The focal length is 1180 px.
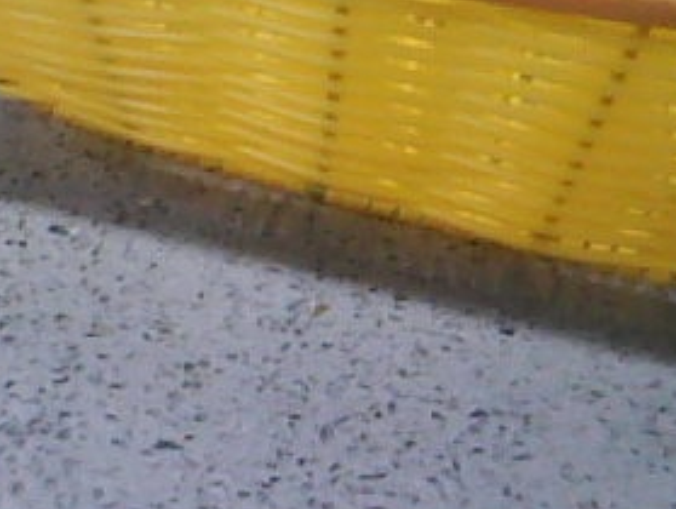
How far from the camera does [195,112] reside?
0.748 feet

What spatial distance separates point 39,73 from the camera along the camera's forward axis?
0.231 meters

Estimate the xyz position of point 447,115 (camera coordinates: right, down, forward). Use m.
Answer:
(0.018, -0.024, 0.209)

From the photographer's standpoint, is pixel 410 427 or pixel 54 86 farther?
pixel 54 86

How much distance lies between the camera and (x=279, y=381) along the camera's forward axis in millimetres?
205

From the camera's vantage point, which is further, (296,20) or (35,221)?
(35,221)

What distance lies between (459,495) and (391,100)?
6.8 centimetres

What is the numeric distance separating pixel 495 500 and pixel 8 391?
0.264 ft

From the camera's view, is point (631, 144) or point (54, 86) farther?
point (54, 86)

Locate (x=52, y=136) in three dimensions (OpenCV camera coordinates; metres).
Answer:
(-0.063, -0.026, 0.259)

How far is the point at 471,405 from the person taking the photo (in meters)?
0.209

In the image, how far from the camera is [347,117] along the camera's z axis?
21.7 centimetres

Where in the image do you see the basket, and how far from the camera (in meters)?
[359, 56], 0.201 meters

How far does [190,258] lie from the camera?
230 millimetres

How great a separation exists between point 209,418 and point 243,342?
0.022m

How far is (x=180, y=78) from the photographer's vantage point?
8.62 inches

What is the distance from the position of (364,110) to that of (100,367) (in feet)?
0.213

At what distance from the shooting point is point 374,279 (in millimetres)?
235
